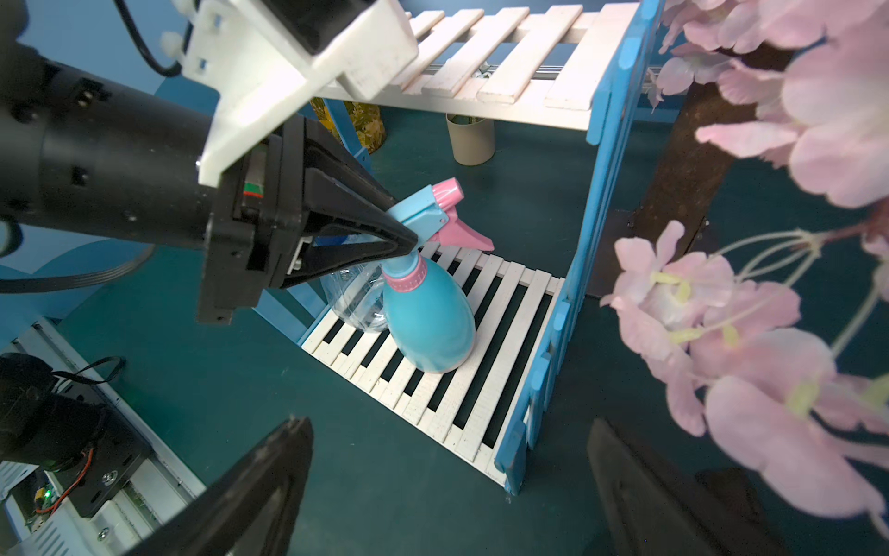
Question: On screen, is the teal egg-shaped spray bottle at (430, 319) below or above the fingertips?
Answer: Above

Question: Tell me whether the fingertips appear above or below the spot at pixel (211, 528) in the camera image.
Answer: Above

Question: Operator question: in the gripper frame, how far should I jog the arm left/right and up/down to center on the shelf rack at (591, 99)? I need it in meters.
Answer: Right by 0.06 meters and up by 0.09 meters

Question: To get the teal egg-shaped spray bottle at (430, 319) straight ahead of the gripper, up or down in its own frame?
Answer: Down

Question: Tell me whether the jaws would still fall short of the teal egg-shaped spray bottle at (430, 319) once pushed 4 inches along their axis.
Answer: Yes

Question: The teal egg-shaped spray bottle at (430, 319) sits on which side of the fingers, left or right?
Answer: Left

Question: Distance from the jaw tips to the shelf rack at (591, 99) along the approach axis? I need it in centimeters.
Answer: Approx. 8 centimeters

